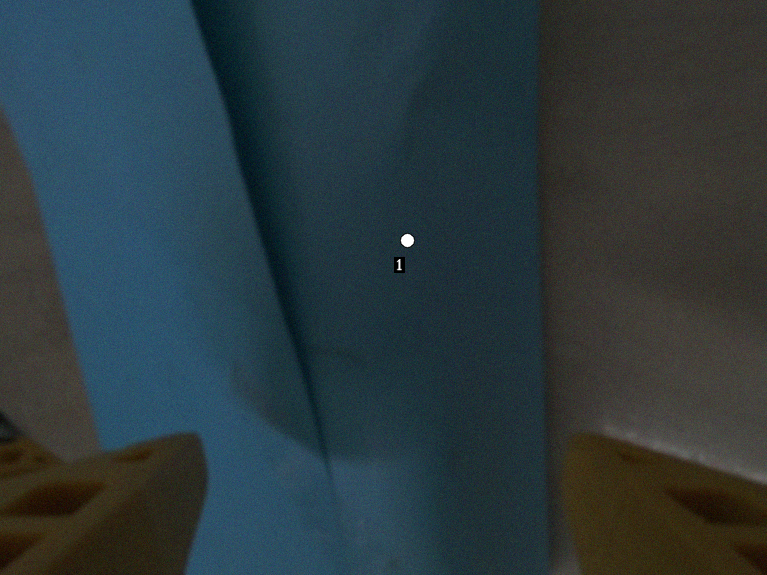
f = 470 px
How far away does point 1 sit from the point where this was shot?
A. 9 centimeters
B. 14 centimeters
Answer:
A
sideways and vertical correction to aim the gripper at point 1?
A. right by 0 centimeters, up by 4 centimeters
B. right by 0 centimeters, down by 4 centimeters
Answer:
A
